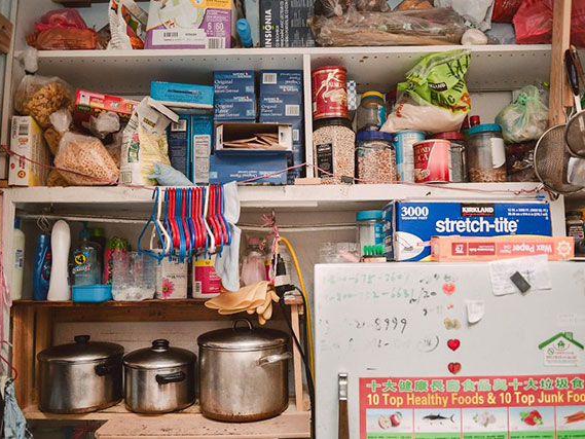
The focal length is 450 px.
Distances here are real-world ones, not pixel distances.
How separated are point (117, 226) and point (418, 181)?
4.19 feet

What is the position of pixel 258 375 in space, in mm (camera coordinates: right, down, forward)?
(-111, 513, 1467)

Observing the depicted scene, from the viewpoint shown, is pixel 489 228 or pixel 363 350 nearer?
pixel 363 350

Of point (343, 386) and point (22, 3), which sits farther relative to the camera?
point (22, 3)

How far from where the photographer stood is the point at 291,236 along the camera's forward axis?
6.39 feet

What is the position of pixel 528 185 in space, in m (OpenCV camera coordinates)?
(0.83, -0.12, 1.55)

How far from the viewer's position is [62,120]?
1640mm

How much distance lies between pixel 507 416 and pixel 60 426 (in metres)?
1.73

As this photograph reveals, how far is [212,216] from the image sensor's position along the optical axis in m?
1.48

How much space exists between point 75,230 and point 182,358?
2.59 feet

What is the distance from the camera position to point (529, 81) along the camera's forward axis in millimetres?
1865

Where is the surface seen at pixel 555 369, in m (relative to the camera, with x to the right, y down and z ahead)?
(0.69, 0.40, 1.15)

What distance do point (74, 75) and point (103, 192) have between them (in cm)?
57

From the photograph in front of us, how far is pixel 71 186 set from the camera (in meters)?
1.60

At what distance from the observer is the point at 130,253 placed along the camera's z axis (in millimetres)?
1769

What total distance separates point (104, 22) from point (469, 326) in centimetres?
195

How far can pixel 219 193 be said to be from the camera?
1.51 meters

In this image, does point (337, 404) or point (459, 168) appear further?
point (459, 168)

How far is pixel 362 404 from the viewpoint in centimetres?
115

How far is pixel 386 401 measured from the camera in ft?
3.76

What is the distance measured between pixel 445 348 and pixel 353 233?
84 centimetres
